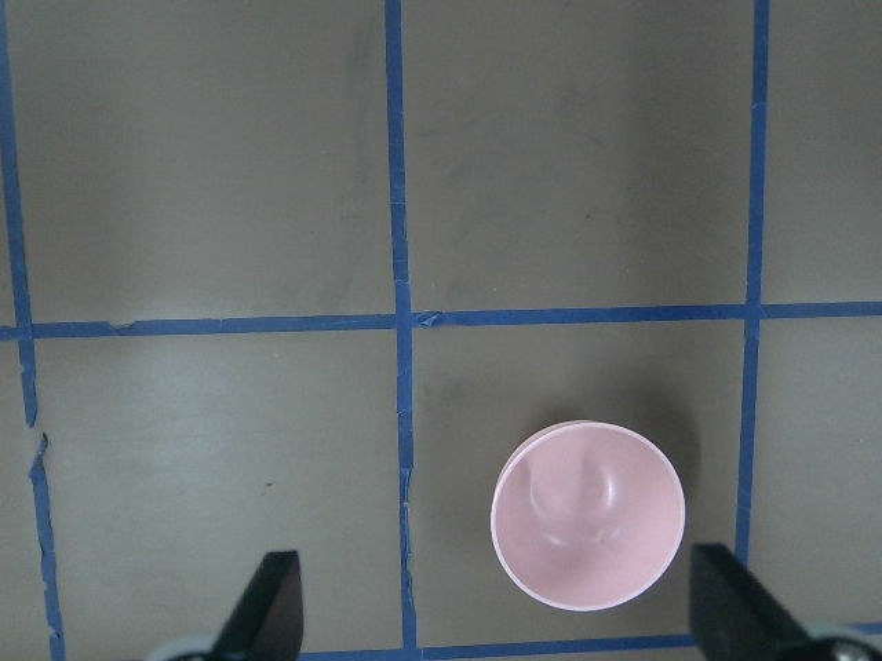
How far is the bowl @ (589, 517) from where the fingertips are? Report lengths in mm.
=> 300
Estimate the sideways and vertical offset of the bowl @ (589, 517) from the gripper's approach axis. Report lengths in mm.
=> right by 85, down by 97
